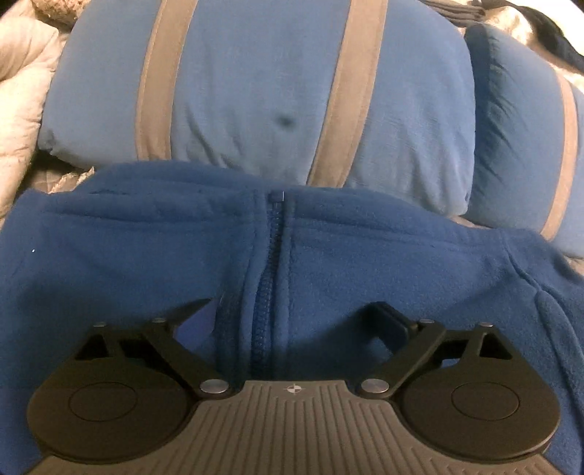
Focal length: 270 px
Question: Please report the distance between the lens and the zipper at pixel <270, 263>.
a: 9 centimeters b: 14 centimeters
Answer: b

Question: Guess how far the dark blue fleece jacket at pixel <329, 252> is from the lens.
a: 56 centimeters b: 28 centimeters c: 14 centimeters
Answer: c

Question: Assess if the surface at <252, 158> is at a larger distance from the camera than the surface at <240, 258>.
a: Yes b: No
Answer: a

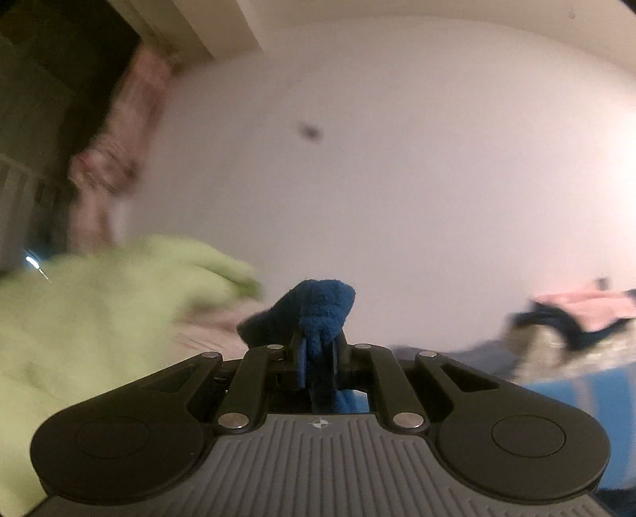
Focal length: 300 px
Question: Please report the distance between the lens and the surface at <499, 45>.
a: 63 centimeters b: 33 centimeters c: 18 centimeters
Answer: a

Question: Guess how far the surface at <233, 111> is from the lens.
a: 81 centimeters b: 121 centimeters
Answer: a

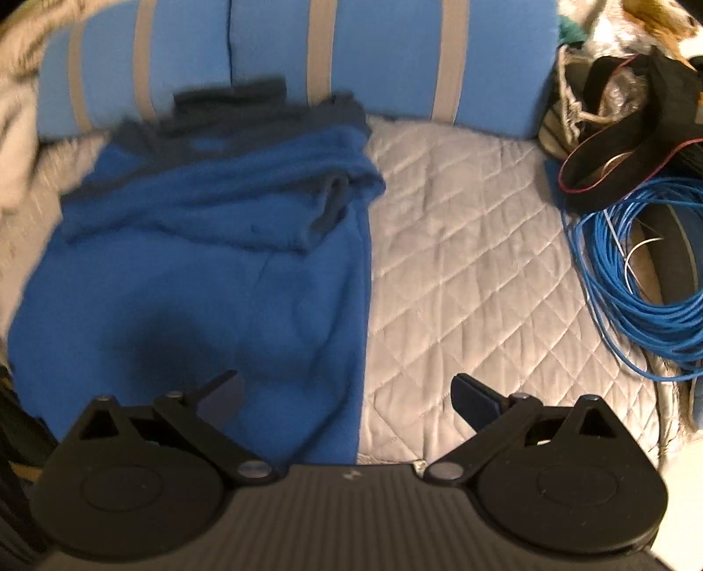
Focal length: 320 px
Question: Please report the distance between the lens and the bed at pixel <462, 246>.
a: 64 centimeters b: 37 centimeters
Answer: b

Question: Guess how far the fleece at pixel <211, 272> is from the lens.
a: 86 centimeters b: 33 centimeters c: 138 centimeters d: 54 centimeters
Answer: b

